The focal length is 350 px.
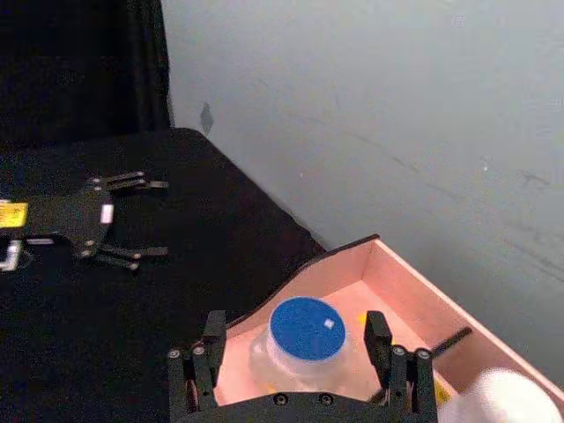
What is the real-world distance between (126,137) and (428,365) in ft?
2.551

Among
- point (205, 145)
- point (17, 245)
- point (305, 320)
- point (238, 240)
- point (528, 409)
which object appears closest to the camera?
point (528, 409)

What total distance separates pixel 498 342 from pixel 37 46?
912mm

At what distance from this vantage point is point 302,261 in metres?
0.491

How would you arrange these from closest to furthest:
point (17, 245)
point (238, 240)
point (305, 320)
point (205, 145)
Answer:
point (305, 320)
point (17, 245)
point (238, 240)
point (205, 145)

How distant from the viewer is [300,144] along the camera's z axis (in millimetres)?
511

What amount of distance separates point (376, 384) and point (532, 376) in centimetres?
10.3

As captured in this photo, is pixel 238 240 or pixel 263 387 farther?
pixel 238 240

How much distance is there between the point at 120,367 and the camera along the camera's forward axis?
34.4 cm

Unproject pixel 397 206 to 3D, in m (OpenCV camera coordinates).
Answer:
(0.133, -0.006, 0.395)

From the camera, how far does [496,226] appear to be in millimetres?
306

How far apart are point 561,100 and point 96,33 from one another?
85.5 cm

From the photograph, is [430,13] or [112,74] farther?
[112,74]

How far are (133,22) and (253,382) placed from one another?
0.815m

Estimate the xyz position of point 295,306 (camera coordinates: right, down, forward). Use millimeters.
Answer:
(11, 69, 252)

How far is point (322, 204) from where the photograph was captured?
508 mm

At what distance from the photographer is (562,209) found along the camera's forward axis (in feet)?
0.856

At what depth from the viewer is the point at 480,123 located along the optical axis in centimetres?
29.2

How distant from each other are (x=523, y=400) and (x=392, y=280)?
165mm

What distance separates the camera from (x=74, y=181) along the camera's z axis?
0.609 m

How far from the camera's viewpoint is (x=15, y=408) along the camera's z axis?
308 millimetres

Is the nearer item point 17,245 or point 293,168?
point 17,245

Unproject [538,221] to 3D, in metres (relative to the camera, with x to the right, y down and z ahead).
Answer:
(0.208, 0.008, 0.276)
